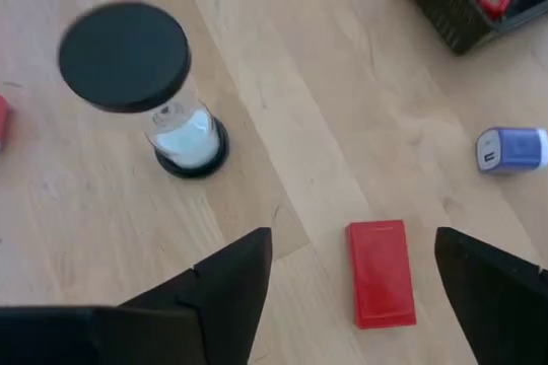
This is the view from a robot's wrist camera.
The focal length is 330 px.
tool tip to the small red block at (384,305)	9.6 centimeters
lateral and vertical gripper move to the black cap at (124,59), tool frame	8.2 centimeters to the left, 5.7 centimeters up
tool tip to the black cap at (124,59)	10.5 centimeters
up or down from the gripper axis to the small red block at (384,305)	down
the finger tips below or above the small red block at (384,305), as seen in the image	above
